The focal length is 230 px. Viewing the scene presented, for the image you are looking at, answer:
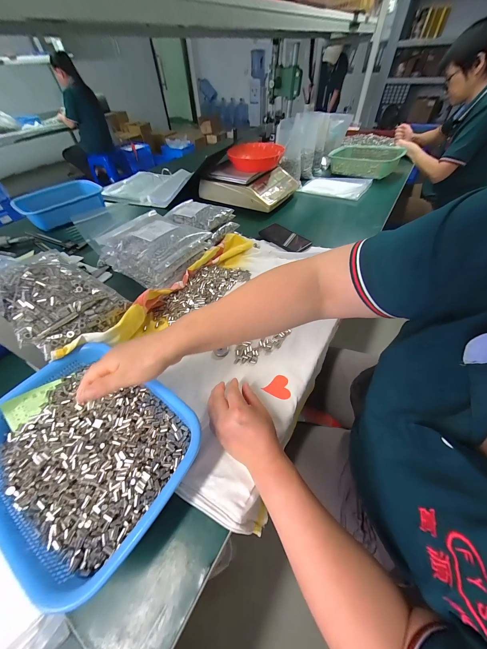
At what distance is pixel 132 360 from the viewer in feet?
0.810

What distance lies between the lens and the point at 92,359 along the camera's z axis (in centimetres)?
40.2

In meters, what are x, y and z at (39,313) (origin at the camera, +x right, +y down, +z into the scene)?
(-0.329, -0.018, 0.368)

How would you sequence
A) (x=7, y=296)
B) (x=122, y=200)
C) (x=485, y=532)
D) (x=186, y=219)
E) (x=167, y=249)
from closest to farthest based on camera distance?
(x=485, y=532) → (x=7, y=296) → (x=167, y=249) → (x=186, y=219) → (x=122, y=200)

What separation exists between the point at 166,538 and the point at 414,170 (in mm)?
1526

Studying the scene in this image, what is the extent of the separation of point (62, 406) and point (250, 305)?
32.4cm

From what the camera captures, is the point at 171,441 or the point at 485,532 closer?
the point at 485,532

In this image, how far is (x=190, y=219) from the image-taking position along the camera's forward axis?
2.078 feet

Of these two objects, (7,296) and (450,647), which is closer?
(450,647)

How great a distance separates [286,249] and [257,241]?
0.102 m

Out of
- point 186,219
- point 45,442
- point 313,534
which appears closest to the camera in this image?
point 313,534

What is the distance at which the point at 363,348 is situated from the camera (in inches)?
24.14

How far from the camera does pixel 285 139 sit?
885 millimetres

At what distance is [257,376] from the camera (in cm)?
41.4

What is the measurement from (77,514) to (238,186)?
36.27 inches

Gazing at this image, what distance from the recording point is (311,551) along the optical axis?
0.765ft

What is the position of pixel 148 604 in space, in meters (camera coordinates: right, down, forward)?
(-0.102, 0.302, 0.246)

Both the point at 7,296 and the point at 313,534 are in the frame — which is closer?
the point at 313,534

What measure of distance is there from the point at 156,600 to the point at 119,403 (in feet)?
0.731

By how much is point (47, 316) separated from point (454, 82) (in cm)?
163.9

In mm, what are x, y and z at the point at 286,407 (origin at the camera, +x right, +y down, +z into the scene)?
(71, 136, 376)

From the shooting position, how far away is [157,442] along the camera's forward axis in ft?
1.008

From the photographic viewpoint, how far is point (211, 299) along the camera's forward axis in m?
0.550
